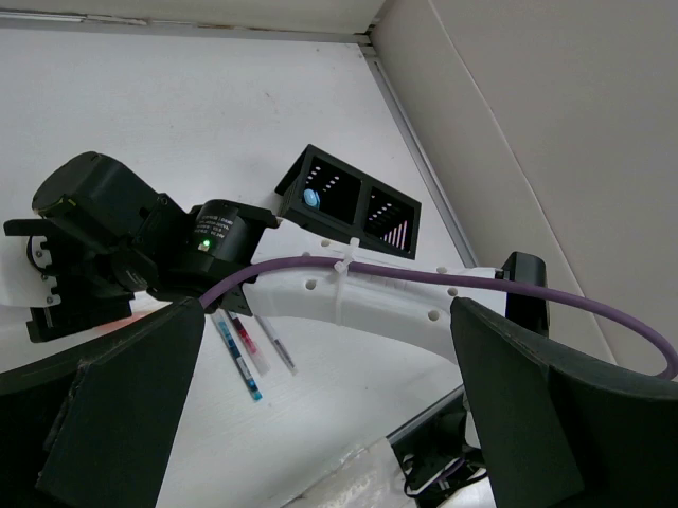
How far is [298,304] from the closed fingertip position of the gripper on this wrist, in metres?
0.15

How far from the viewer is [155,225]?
0.31 metres

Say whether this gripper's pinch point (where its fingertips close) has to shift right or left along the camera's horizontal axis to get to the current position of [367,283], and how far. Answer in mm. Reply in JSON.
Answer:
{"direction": "right", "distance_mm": 23}

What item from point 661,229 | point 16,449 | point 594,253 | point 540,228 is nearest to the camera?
point 16,449

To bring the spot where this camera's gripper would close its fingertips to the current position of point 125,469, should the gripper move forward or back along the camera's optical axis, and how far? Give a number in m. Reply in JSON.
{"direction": "back", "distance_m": 0.052}

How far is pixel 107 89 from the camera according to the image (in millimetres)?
570

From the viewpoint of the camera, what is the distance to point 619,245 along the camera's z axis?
650 millimetres

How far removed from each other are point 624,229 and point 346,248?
553 mm

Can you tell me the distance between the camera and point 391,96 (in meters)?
0.87

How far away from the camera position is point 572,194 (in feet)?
2.24

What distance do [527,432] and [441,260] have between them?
704mm

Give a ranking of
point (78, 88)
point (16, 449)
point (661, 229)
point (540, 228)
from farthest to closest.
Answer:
point (540, 228)
point (661, 229)
point (78, 88)
point (16, 449)

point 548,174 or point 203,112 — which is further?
point 548,174

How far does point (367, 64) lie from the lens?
860 mm

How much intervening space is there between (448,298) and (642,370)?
23.65 inches

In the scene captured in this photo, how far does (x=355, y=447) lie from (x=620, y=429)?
22.18 inches

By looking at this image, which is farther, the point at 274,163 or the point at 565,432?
the point at 274,163

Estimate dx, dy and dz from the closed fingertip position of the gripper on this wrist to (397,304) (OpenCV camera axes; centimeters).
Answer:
(4.3, 1.3, 12.7)

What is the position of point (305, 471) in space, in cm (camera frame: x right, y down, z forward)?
(-4.7, 27.2, 52.9)

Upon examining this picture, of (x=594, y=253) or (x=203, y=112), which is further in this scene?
(x=594, y=253)

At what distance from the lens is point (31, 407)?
0.07m

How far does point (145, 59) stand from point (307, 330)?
471 mm

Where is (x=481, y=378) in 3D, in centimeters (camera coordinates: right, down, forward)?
(4.0, 3.4, 11.9)

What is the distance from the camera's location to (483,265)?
0.86 m

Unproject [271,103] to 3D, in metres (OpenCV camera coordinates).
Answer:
(-0.119, -0.266, 0.701)

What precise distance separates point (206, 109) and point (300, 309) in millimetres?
464

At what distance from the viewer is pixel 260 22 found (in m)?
0.75
